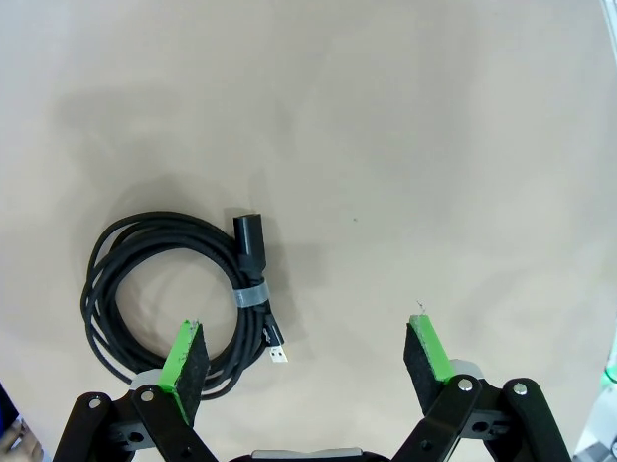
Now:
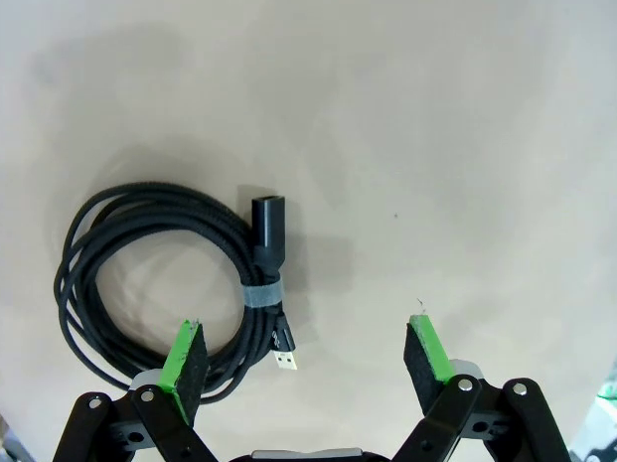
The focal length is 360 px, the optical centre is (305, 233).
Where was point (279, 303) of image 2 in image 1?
[266, 302]
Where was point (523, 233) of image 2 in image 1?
[483, 224]
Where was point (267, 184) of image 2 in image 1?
[247, 205]
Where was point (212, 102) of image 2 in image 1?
[196, 144]
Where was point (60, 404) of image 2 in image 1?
hidden
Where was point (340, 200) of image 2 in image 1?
[308, 212]
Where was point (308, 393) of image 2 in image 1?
[306, 389]
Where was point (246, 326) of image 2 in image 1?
[239, 326]
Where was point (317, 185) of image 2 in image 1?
[287, 201]
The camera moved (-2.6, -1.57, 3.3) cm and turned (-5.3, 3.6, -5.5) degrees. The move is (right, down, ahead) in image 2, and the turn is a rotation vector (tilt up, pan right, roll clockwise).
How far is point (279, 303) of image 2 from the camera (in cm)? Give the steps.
Match in image 1: (266, 302)
Lens distortion: small
Without the rotation = (266, 302) rotated by (5.3, -3.6, 5.5) degrees = (239, 263)
Shift in x = 239 - 279 = -40 px
Pixels from centre = 239 - 305 = -66 px
Depth = (focal length * move right - pixels from centre * move ahead) / shift = (360 * (-2.6) - (-66) * 3.3) / (-40) = (-936 - (-217.8)) / (-40) = -718.2 / (-40) = 18.0 cm
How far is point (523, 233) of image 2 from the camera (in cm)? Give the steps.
Match in image 1: (483, 224)
Lens distortion: too large to triangulate
Estimated depth ≈ 18.5 cm
